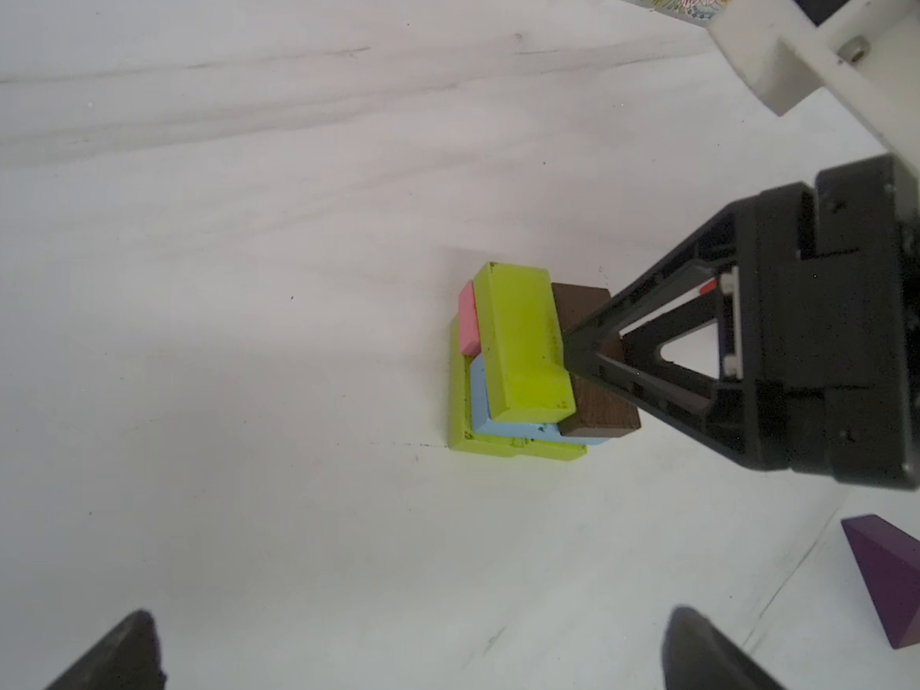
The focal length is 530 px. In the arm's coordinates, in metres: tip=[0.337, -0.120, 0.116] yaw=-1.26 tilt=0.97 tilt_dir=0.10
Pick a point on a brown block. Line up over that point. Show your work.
Brown block: at (607, 417)
Where the gripper would land: (317, 638)
Error right in the picture ~ 0.101 m
Error up in the picture ~ 0.070 m
Picture right, in the arm's axes = (cos(yaw), sin(yaw)) = (cos(-1.26), sin(-1.26)) = (0.306, -0.952)
Picture up, in the arm's axes = (-sin(yaw), cos(yaw)) = (0.952, 0.306)
Move = error right * picture right + error up * picture up = 0.101 * (0.306, -0.952) + 0.070 * (0.952, 0.306) = (0.098, -0.075) m
New position = tip + move = (0.337, -0.120) + (0.098, -0.075) = (0.435, -0.195) m
Distance to move = sqrt(0.098**2 + (-0.075)**2) = 0.123 m
Lined up before the move (within 0.02 m)? 0.123 >= 0.02, so no
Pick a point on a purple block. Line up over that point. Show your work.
Purple block: at (911, 578)
Where the gripper would land: (317, 638)
Error right in the picture ~ 0.280 m
Error up in the picture ~ 0.020 m
Picture right, in the arm's axes = (cos(yaw), sin(yaw)) = (cos(-1.26), sin(-1.26)) = (0.306, -0.952)
Picture up, in the arm's axes = (-sin(yaw), cos(yaw)) = (0.952, 0.306)
Move = error right * picture right + error up * picture up = 0.280 * (0.306, -0.952) + 0.020 * (0.952, 0.306) = (0.105, -0.260) m
New position = tip + move = (0.337, -0.120) + (0.105, -0.260) = (0.442, -0.380) m
Distance to move = sqrt(0.105**2 + (-0.260)**2) = 0.280 m
Lined up before the move (within 0.02 m)? 0.280 >= 0.02, so no
